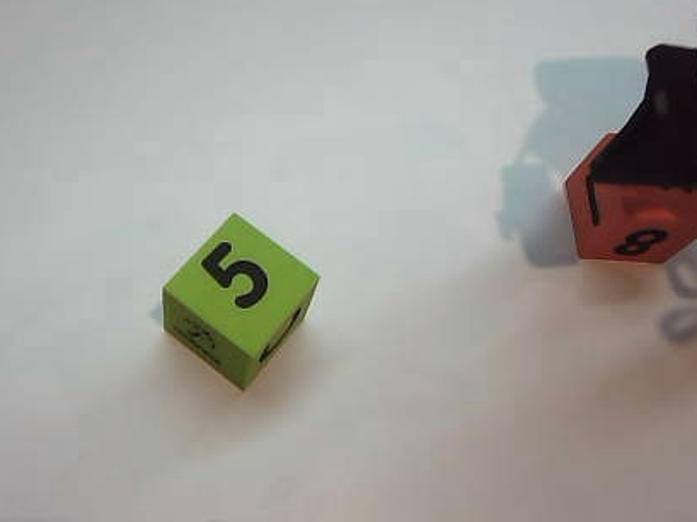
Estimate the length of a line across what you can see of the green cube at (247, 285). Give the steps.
Real size ≈ 6.4 cm
Endpoints: (196, 350), (278, 246)
Size in pixels = √((278 - 196)² + (350 - 246)²) = 132 px
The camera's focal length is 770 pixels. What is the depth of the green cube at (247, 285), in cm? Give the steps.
Depth = focal length × real size / size in pixels = 770 × 6.4 / 132 = 37.3 cm
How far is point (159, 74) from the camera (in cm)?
45.0
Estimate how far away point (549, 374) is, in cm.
40.6
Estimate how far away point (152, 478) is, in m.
0.35
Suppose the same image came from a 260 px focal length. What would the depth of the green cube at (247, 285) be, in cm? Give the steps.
Depth = focal length × real size / size in pixels = 260 × 6.4 / 132 = 12.6 cm
